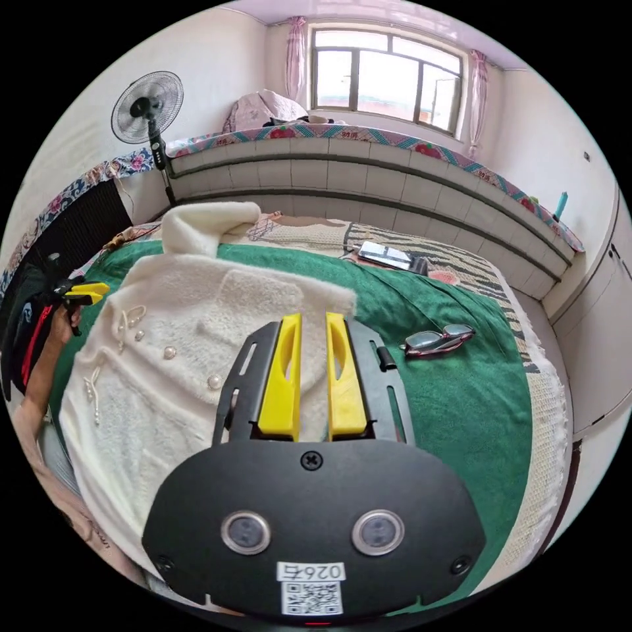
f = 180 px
> From where this photo was taken, how far away is the point at (x=306, y=169) (inches)?
33.9 inches
> From where this photo was taken, how far away is the point at (x=430, y=257) (inches)?
17.2 inches
> For this image, determine the depth of the point at (x=428, y=207). I need it in inches.
33.8 inches
> Depth order question: does the point at (x=390, y=287) come after the point at (x=304, y=371) going away from the camera?
yes
